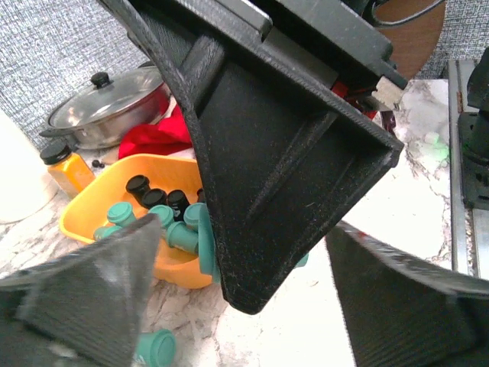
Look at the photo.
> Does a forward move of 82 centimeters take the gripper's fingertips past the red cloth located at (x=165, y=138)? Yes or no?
yes
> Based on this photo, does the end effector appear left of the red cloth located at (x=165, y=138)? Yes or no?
no
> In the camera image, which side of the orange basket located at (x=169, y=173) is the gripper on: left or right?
right
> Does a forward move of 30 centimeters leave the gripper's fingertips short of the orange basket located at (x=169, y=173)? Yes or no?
no
